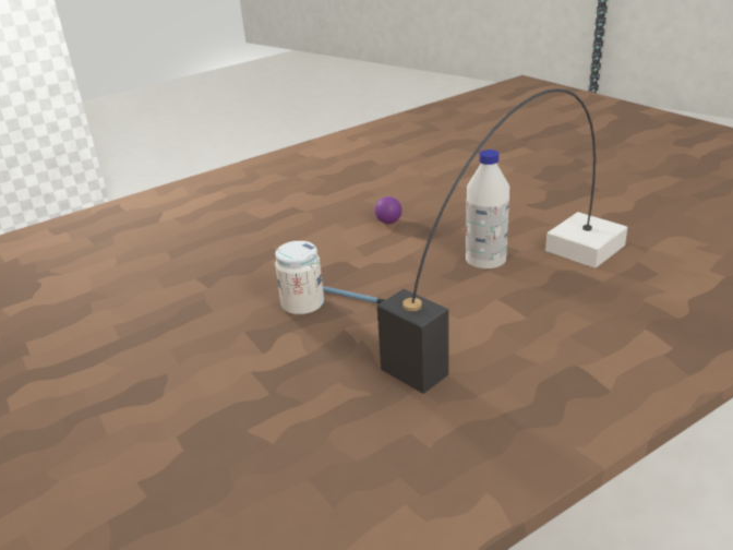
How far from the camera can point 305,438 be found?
86.1 cm

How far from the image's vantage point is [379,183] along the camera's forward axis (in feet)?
4.90

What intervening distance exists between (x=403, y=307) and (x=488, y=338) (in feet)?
0.58

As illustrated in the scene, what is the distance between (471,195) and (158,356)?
0.54 metres

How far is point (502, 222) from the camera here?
1138mm

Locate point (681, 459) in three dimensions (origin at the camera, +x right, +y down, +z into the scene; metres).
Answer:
(0.786, 0.463, 1.818)

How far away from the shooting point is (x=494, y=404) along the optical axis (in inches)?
35.29

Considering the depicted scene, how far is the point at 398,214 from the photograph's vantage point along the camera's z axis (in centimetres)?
131.0

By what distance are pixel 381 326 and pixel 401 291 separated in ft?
0.18

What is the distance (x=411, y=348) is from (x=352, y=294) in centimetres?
24.6

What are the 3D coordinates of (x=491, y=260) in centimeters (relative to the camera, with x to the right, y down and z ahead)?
(20.4, -2.4, 116.7)

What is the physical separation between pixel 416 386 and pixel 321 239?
17.96 inches

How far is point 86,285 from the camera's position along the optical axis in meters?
1.21

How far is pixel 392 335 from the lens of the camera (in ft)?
2.99

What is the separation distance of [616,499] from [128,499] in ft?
4.28

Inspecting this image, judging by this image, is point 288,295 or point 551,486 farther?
point 288,295

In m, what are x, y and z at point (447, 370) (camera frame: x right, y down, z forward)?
(0.107, 0.126, 0.941)

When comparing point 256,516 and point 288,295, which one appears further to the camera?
point 288,295

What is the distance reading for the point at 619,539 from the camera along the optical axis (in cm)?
162.6

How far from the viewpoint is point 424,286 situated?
3.739 ft
